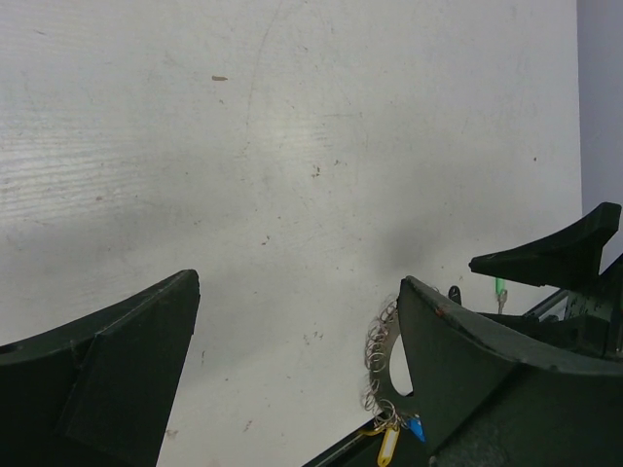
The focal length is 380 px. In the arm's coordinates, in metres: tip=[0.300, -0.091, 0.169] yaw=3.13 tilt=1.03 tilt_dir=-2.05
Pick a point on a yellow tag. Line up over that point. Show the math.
Yellow tag: at (390, 440)
Spot straight below the gripper: (175, 258)
Error right in the image: about 0.231 m
Error up in the image: about -0.208 m
Image right, in the arm's axes = (cos(yaw), sin(yaw)) = (cos(3.13), sin(3.13)) = (-1.000, 0.012)
Image up, in the arm's axes = (-sin(yaw), cos(yaw)) = (-0.012, -1.000)
Move = error right * image right + error up * image up = 0.231 * (-1.000, 0.012) + (-0.208) * (-0.012, -1.000) = (-0.229, 0.211) m
Target = tip + move = (0.300, -0.091) + (-0.229, 0.211) = (0.071, 0.120) m
Length of the move = sqrt((-0.229)^2 + 0.211^2) = 0.311 m
Lined up before the move (within 0.02 m)? 0.311 >= 0.02, so no
